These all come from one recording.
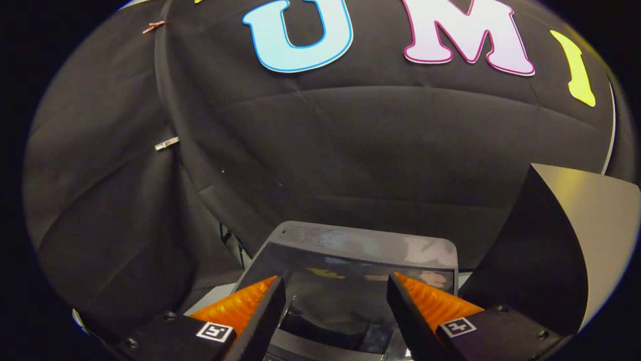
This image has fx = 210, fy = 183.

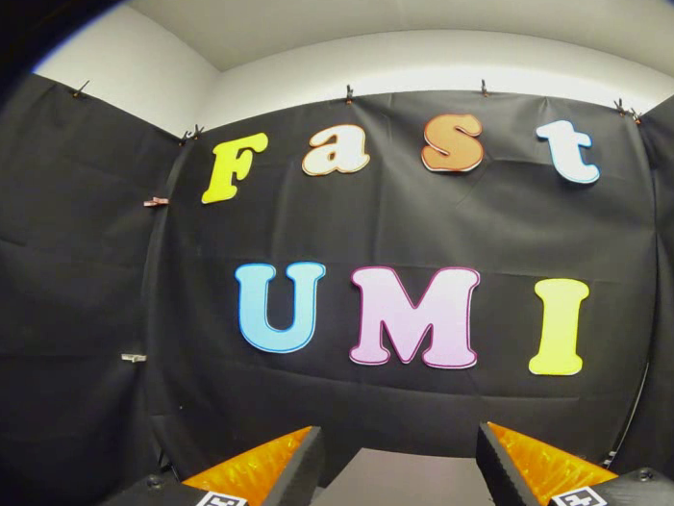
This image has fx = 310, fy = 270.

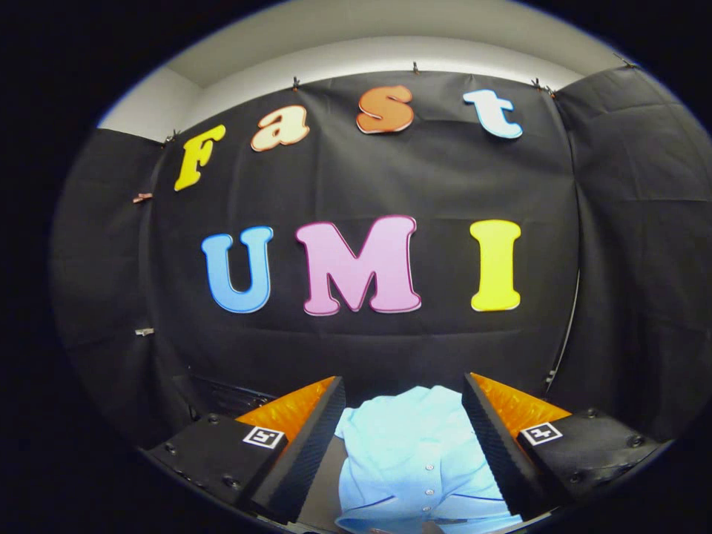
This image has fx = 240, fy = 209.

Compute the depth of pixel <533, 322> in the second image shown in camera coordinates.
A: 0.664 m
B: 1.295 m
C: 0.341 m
A: 0.664 m
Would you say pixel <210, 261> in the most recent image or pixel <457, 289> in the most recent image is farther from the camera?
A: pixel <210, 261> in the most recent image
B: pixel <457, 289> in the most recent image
A: pixel <210, 261> in the most recent image
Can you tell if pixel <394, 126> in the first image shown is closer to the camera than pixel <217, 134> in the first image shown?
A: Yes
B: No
A: Yes
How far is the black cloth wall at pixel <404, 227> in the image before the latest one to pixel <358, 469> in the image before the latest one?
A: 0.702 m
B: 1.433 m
A: 0.702 m
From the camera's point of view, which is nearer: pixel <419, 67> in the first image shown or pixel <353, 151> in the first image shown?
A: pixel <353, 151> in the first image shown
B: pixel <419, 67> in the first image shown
B: pixel <419, 67> in the first image shown
